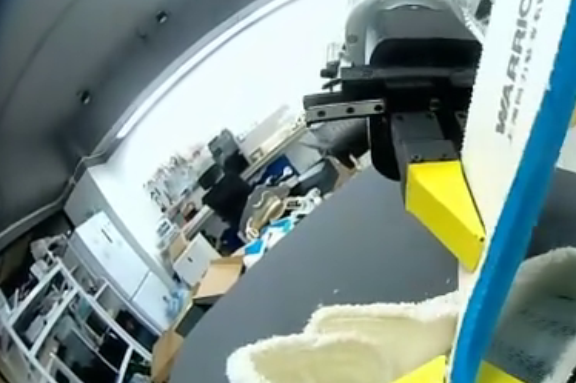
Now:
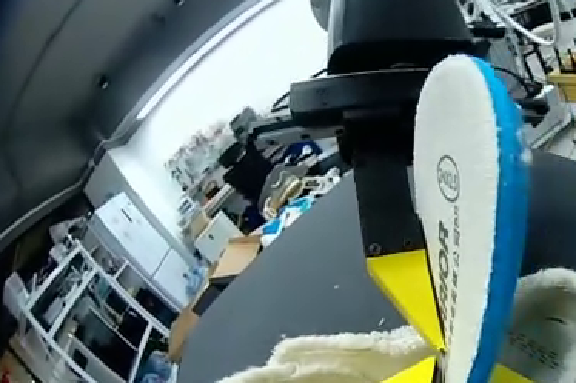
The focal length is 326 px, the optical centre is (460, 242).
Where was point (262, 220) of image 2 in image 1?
[242, 242]
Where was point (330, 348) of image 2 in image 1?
[364, 316]
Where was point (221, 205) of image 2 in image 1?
[199, 227]
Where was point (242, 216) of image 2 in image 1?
[220, 239]
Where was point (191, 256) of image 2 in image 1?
[170, 278]
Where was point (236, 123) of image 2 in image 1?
[214, 145]
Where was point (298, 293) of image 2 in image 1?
[295, 300]
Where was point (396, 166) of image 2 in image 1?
moved
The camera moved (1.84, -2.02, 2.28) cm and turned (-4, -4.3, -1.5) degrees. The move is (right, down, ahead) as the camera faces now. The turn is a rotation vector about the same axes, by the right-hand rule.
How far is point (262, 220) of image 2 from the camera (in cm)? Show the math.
Match in image 1: (242, 242)
Lens distortion: too large to triangulate
Depth ≈ 381.0 cm
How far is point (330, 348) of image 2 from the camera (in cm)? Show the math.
Match in image 1: (364, 316)
Lens distortion: too large to triangulate
Depth ≈ 11.3 cm
